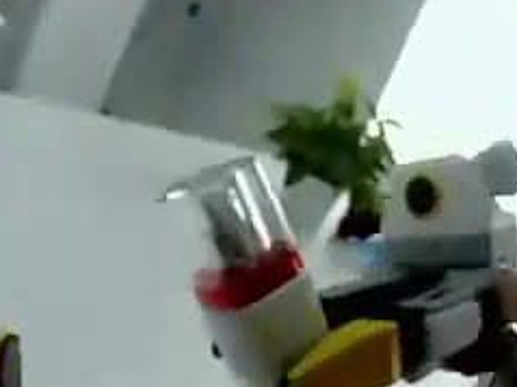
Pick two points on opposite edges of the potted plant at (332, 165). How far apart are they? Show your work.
True span ~ 28.3 cm
Edges: (286, 186), (387, 142)
Span in pixels = sqrt((387 - 286)**2 + (186 - 142)**2) = 110 px
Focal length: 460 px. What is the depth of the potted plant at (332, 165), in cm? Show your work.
Depth = focal length * true span / span in pixels = 460 * 28.3 / 110 = 118.3 cm
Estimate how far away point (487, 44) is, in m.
2.228
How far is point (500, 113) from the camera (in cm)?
216.3
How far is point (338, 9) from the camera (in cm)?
277.3
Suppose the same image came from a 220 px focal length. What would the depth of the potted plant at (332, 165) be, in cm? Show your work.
Depth = focal length * true span / span in pixels = 220 * 28.3 / 110 = 56.6 cm
